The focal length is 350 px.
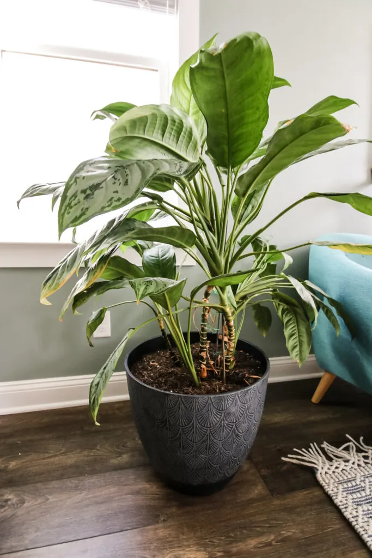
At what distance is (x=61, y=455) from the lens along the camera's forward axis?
1.07 m

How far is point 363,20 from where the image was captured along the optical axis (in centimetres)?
142

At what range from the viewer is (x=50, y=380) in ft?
4.32

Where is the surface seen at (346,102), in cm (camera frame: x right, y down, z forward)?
(30, -33, 65)

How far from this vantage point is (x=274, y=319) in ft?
5.07

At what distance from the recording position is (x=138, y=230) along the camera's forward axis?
2.24 feet

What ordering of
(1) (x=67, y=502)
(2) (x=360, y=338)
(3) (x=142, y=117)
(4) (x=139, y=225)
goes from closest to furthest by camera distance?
(3) (x=142, y=117), (4) (x=139, y=225), (1) (x=67, y=502), (2) (x=360, y=338)

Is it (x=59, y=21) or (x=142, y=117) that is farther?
(x=59, y=21)

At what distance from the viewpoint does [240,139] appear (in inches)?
23.7

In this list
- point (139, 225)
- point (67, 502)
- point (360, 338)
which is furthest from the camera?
point (360, 338)

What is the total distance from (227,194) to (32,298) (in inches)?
34.7

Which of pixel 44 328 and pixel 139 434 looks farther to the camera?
pixel 44 328

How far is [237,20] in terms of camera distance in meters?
1.29

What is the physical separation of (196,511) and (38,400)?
0.75m

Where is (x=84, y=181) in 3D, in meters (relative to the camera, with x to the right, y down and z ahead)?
(-0.13, -0.13, 0.44)

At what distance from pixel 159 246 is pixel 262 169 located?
32 centimetres

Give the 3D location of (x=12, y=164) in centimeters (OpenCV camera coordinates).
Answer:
(-66, -44, 132)

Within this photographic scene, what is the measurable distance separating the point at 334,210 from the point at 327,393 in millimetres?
785

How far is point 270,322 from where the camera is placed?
117 centimetres

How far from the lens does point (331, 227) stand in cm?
153

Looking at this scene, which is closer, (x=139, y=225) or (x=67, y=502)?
(x=139, y=225)

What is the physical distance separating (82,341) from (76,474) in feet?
1.58

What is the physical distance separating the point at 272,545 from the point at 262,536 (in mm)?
27
